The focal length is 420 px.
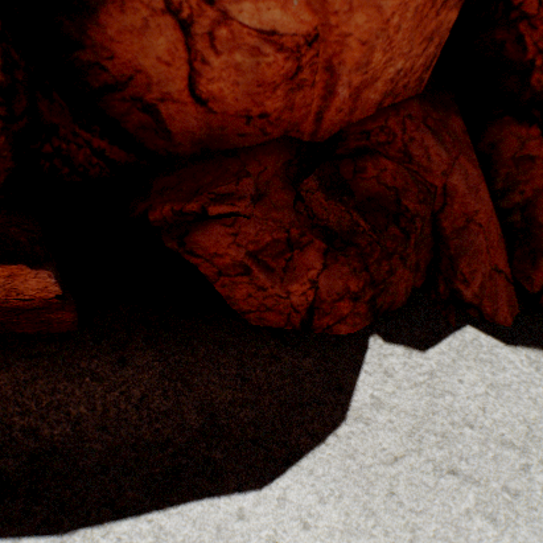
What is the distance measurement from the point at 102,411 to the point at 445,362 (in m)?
8.67

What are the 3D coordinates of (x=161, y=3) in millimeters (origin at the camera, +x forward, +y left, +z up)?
(11955, 2895, 6983)

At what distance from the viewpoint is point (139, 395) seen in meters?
8.49

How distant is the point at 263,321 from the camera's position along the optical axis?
10.3 m

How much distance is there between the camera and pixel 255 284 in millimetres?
10423

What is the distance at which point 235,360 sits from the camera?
9.58 m

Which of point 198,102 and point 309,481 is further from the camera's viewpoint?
point 198,102

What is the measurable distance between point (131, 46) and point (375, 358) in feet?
35.7

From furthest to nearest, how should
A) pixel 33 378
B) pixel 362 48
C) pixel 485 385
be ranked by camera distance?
pixel 362 48 > pixel 485 385 > pixel 33 378

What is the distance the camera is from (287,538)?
7079 millimetres

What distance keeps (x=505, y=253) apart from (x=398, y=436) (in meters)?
9.05

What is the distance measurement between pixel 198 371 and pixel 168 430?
1.41 metres

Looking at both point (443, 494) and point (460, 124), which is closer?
point (443, 494)

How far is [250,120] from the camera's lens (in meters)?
13.4

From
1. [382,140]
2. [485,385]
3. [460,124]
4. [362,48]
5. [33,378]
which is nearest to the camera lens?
[33,378]

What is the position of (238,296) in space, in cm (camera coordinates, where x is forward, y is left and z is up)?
(1038, 81, -67)

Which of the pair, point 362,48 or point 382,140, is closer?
point 362,48

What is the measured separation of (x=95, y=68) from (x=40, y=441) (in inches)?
417

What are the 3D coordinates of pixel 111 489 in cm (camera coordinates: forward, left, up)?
(728, 289, -396)

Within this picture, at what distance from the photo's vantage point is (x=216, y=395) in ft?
29.4

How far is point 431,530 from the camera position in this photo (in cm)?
793

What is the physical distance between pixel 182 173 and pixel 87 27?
4.58m

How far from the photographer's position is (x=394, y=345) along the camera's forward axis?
11.0m
